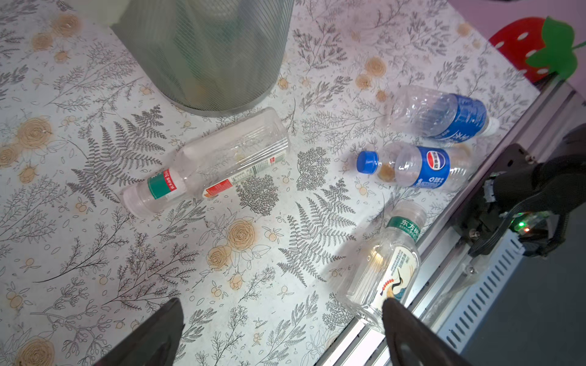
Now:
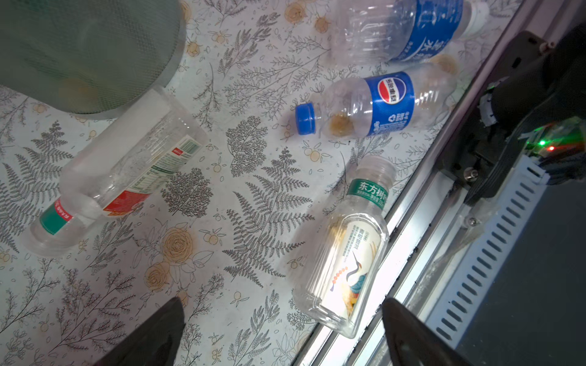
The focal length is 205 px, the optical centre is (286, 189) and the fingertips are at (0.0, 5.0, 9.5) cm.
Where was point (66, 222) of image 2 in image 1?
[170, 192]
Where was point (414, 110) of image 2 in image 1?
[447, 178]
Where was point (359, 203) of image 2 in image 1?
[402, 234]
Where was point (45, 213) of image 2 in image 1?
[153, 178]
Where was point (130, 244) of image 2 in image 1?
[200, 223]
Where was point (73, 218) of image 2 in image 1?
[176, 190]
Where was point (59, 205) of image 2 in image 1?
[169, 176]
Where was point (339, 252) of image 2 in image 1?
[387, 267]
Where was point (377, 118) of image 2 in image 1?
[422, 176]
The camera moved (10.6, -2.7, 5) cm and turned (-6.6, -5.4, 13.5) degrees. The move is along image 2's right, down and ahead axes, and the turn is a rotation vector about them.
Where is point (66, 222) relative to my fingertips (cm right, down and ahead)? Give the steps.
Match in image 1: (170, 192)
Lens distortion: small
Without the rotation = (170, 192) rotated by (6.6, 5.4, -13.5) degrees = (195, 193)
Shift in x = 195 - 66 = 129 px
Pixels from centre = 195 - 286 = -91 px
Depth = (focal length × move right - pixels from centre × move ahead) / shift = (205 × 10.6 - (-91) × 5) / 129 = (2173 - (-455)) / 129 = 2628 / 129 = 20.4 cm
Right of the camera ≈ -21.8 cm
Down from the camera ≈ 3.0 cm
From the fingertips = (right, down, depth) - fingertips = (-21.8, 3.0, 20.4) - (0.0, 5.0, 9.5) = (-21.8, -2.0, 10.9) cm
Between the fingers? no
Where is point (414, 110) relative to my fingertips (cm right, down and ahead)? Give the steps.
Match in image 1: (447, 178)
Lens distortion: small
Without the rotation = (447, 178) rotated by (6.6, 5.4, -13.5) degrees = (474, 108)
Shift in x = 474 - 414 = 60 px
Pixels from centre = 474 - 286 = 188 px
Depth = (focal length × move right - pixels from centre × move ahead) / shift = (205 × 10.6 - 188 × 5) / 60 = (2173 - 940) / 60 = 1233 / 60 = 20.6 cm
Right of the camera ≈ 13.0 cm
Down from the camera ≈ -7.5 cm
From the fingertips = (right, down, depth) - fingertips = (13.0, -7.5, 20.6) - (0.0, 5.0, 9.5) = (13.0, -12.5, 11.1) cm
Between the fingers? no
